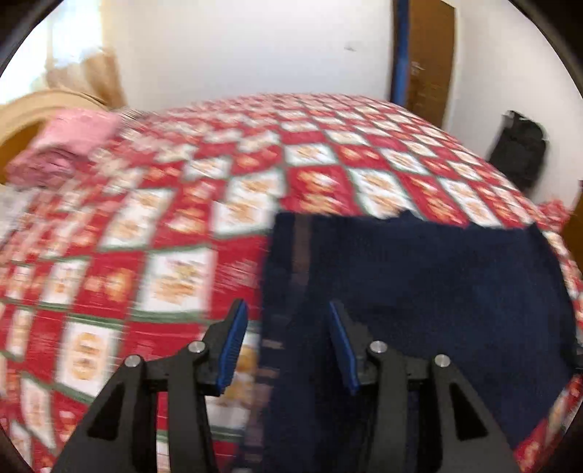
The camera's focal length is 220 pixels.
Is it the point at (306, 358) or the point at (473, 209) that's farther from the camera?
The point at (473, 209).
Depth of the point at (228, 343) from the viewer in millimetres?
Approx. 81 mm.
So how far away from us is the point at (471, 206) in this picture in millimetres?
Approx. 281 mm.
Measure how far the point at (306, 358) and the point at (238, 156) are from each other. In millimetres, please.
Approx. 388 mm.
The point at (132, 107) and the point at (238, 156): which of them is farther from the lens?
The point at (132, 107).
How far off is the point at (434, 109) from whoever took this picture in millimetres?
Approx. 1482 mm.
